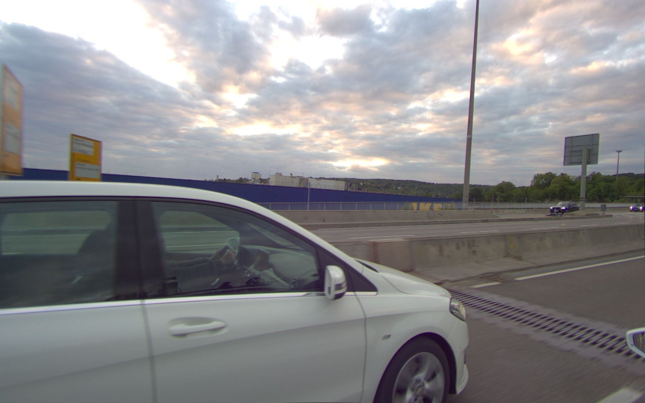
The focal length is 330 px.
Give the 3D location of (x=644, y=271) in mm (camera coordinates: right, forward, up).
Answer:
(7664, 7930, -1551)

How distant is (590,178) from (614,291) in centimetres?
3615

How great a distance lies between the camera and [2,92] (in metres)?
11.9

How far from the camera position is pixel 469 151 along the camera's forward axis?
4664 centimetres

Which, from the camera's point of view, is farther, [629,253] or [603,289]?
[629,253]

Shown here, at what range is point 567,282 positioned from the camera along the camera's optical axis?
6.63 metres

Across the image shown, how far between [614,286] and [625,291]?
1.40 ft

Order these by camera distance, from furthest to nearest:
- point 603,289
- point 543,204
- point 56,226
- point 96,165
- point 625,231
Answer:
point 543,204, point 96,165, point 625,231, point 603,289, point 56,226

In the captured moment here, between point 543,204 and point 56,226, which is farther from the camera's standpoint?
point 543,204

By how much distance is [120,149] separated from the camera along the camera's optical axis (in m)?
24.7

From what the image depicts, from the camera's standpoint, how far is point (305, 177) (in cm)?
7812

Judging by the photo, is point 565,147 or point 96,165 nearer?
point 96,165

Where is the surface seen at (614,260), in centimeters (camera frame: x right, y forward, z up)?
(834, 951, -155)

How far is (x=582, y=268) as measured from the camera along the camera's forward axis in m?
8.11

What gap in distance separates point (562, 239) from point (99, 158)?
28285mm

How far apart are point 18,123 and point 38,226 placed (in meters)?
16.0

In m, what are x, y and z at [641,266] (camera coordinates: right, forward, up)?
(8.17, 8.54, -1.56)

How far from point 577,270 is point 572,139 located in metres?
35.7

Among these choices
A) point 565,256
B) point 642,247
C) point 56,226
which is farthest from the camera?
point 642,247

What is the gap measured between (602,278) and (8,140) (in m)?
18.1

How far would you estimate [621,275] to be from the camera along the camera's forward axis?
7437mm

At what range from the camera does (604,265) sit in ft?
28.0

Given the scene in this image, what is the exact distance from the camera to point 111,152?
81.0ft
